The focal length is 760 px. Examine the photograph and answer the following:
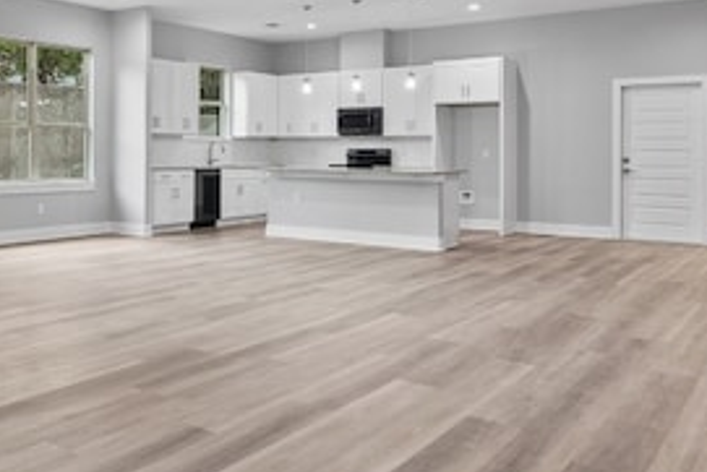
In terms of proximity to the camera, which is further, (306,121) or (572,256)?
(306,121)

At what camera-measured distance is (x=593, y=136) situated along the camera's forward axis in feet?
32.8

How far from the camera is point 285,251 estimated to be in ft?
26.5

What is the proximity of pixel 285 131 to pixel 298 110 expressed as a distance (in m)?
0.39

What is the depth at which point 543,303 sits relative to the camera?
5.70 m

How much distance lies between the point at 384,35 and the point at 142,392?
28.8ft

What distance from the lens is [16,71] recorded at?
8160 mm

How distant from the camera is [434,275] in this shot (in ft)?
22.3

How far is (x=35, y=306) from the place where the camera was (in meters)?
4.94

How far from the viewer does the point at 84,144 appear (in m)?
9.18

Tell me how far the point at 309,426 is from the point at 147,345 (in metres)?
1.40

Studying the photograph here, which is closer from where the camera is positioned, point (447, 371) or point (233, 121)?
point (447, 371)

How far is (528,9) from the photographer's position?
9.83 metres

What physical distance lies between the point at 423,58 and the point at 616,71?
101 inches

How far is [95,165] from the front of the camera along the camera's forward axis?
363 inches

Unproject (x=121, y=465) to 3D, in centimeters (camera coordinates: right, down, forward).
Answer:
(-80, 78, 258)

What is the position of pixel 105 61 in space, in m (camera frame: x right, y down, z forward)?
(-3.20, -2.26, 9.20)

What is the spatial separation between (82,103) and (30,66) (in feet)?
3.19

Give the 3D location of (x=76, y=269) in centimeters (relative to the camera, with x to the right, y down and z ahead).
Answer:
(-249, 31, 653)

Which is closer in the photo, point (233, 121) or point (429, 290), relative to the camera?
point (429, 290)

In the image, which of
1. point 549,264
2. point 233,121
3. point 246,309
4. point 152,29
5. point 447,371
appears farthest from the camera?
point 233,121

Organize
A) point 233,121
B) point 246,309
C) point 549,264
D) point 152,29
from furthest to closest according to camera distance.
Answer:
point 233,121, point 152,29, point 549,264, point 246,309

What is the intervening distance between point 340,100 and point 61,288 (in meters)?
6.37
